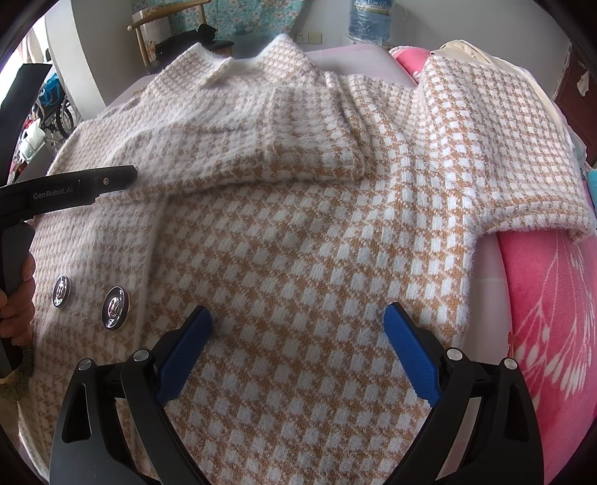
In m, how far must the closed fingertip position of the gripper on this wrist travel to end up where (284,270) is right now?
0.03

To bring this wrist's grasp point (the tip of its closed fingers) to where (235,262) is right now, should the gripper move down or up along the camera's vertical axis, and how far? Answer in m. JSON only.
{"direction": "up", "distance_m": 0.028}

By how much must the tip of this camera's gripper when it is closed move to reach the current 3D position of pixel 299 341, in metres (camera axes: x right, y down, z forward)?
(0.001, 0.009, -0.024)

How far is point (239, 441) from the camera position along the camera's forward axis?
3.12 inches

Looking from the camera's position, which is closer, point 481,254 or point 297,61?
point 481,254

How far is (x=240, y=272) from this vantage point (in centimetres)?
12.2

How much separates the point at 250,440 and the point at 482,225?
169 millimetres

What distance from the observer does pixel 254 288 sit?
0.389 ft

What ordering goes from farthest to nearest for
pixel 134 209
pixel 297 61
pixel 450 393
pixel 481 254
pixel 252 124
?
pixel 297 61, pixel 252 124, pixel 134 209, pixel 481 254, pixel 450 393

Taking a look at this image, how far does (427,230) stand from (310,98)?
0.16 m

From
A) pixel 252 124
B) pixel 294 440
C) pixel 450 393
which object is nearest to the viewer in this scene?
pixel 450 393

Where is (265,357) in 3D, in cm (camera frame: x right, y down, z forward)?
(-1.5, 5.4, 10.1)

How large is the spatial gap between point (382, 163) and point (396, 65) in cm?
25.7

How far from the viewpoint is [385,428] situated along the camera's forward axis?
8.0 cm

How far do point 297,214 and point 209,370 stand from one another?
101 millimetres

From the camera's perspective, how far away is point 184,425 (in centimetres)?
8.0

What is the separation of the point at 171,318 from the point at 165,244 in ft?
0.15

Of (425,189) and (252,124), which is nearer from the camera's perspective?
(425,189)

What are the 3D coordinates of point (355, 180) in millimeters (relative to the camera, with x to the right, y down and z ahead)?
(41, -45, 151)

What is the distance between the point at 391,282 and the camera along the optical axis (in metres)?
0.11

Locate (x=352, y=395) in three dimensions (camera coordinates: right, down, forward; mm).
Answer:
(27, 70, 90)

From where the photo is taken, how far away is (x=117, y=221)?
132mm

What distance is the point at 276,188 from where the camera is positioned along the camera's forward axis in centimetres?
15.2

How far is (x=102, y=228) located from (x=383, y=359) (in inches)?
8.09

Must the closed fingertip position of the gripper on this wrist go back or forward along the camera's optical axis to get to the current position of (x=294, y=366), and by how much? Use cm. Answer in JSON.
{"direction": "back", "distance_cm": 3.0}

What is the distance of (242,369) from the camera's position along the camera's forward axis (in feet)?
0.32
